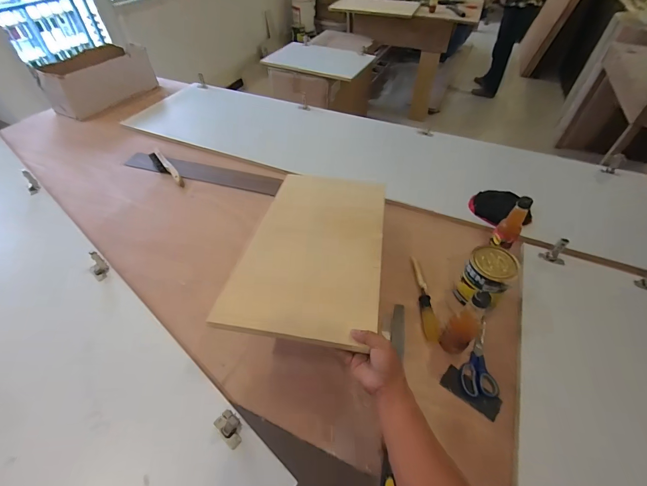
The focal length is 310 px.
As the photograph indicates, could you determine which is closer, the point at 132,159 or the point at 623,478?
the point at 623,478

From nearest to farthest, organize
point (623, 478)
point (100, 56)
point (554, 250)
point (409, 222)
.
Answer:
point (623, 478), point (554, 250), point (409, 222), point (100, 56)

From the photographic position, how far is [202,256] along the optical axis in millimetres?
880

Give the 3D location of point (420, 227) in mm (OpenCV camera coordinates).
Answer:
(304, -47, 981)

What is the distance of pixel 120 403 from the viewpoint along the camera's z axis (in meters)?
0.62

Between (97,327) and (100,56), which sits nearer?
(97,327)

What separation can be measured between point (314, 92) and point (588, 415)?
215.8 cm

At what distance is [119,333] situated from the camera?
70.1 centimetres

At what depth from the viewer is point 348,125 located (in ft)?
4.59

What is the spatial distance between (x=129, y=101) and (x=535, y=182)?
5.895 ft

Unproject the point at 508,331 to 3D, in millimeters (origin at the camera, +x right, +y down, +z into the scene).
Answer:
(418, 199, 705)

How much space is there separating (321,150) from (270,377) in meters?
1.05

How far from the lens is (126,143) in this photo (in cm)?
121.3

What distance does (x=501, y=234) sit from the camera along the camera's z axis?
0.81 metres

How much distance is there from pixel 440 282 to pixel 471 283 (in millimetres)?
131

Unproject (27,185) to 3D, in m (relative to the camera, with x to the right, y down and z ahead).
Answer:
(-0.971, -0.187, 1.025)

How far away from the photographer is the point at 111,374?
64.4 cm

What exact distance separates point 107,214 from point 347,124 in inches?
39.09

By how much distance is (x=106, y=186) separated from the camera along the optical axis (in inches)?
41.76

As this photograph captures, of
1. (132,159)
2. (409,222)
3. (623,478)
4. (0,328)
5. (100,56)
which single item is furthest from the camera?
(100,56)

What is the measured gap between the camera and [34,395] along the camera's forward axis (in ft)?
1.93

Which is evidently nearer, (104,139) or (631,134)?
(104,139)

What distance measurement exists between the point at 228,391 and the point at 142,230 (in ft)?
1.89
